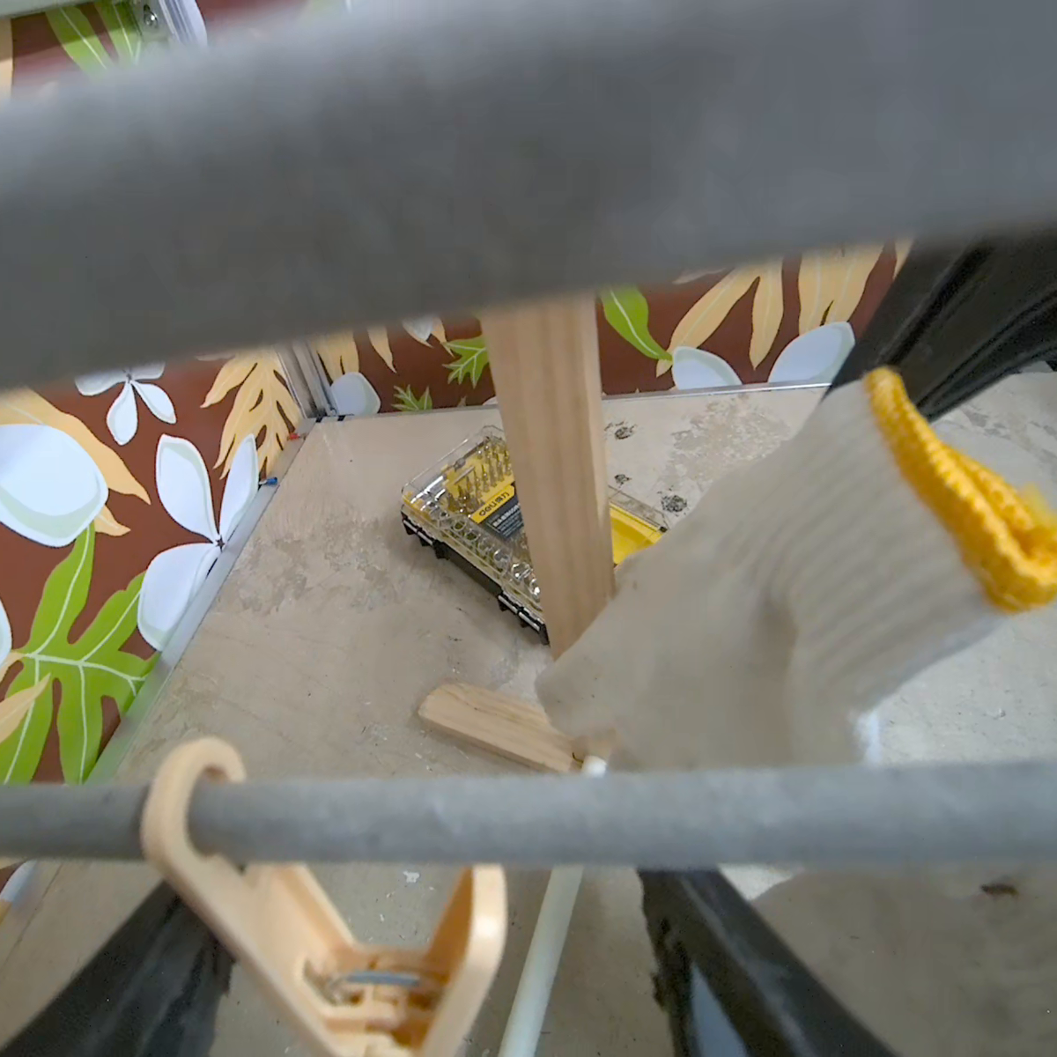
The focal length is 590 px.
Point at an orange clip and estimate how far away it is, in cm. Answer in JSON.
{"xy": [368, 1000], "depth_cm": 7.8}
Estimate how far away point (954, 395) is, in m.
0.120
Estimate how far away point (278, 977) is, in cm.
7.3
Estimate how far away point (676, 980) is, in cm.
8.3
